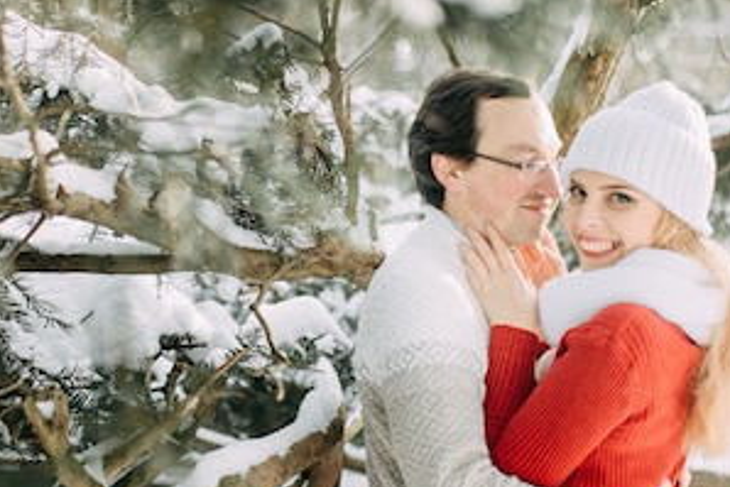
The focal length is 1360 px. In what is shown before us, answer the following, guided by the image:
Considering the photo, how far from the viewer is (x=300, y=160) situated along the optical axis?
2470mm

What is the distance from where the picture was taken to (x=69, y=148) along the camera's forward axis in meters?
1.90

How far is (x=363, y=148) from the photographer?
4.19 m

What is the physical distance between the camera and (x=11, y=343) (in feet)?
8.52

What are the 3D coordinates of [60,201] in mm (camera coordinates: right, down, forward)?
(-505, -69, 2238)

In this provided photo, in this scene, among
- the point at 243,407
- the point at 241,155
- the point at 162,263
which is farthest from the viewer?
the point at 243,407

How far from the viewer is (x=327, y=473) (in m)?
3.31

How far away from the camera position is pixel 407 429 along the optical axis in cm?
198

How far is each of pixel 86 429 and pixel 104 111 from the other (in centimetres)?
122

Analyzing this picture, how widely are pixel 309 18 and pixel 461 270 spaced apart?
741 mm

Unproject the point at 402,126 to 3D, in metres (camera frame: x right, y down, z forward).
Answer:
(0.14, -0.42, 4.90)

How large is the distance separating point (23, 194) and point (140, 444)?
608 mm

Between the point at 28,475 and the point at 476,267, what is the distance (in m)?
0.87

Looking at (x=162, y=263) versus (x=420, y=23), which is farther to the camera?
(x=162, y=263)

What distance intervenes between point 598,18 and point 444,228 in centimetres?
57

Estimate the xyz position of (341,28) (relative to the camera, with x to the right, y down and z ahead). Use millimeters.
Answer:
(-29, -264, 1657)

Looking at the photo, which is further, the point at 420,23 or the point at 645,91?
the point at 645,91

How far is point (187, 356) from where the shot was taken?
304cm

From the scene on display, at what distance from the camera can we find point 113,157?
2097 mm

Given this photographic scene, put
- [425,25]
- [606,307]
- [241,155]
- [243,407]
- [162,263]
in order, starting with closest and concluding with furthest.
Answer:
[425,25] < [241,155] < [606,307] < [162,263] < [243,407]

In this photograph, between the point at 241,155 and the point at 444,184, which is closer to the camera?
the point at 241,155

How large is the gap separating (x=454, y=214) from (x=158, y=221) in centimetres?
50

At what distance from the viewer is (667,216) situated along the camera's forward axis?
88.2 inches
